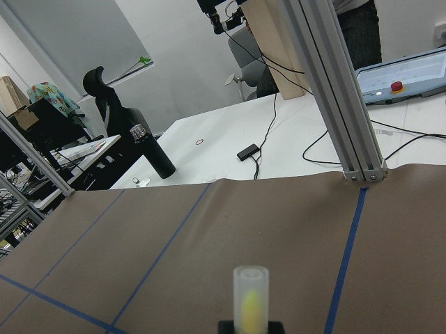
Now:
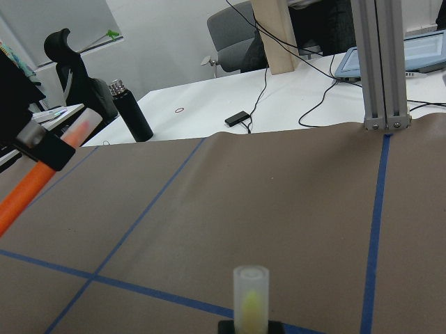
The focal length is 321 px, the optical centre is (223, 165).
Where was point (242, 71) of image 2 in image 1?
[257, 95]
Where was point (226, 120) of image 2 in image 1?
[237, 154]
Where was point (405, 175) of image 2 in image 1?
[373, 234]
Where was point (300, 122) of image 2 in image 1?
[304, 156]
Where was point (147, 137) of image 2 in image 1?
[169, 173]
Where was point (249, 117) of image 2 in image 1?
[259, 150]
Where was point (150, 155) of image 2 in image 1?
[164, 201]
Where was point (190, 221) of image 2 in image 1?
[189, 275]
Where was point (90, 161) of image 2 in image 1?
[117, 206]
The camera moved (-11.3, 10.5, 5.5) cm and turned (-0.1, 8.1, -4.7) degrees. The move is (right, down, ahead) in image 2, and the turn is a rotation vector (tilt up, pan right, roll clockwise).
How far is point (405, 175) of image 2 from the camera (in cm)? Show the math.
In image 1: (373, 234)
Lens distortion: small
Corrected for the turn = (373, 234) rotated by (0.1, -8.1, 4.7) degrees = (315, 239)
Parallax in x = 315 - 405 = -90 px
Pixels from centre = 315 - 223 = 92 px
Depth = (focal length * move right - pixels from centre * move ahead) / parallax = (321 * (-11.3) - 92 * 5.5) / (-90) = (-3627.3 - 506) / (-90) = -4133.3 / (-90) = 45.9 cm
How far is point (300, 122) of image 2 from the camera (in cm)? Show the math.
In image 1: (304, 156)
Lens distortion: small
Corrected for the turn = (304, 156) rotated by (0.1, -8.1, 4.7) degrees = (258, 160)
Parallax in x = 258 - 300 = -42 px
Pixels from centre = 258 - 223 = 35 px
Depth = (focal length * move right - pixels from centre * move ahead) / parallax = (321 * (-11.3) - 35 * 5.5) / (-42) = (-3627.3 - 192.5) / (-42) = -3819.8 / (-42) = 90.9 cm
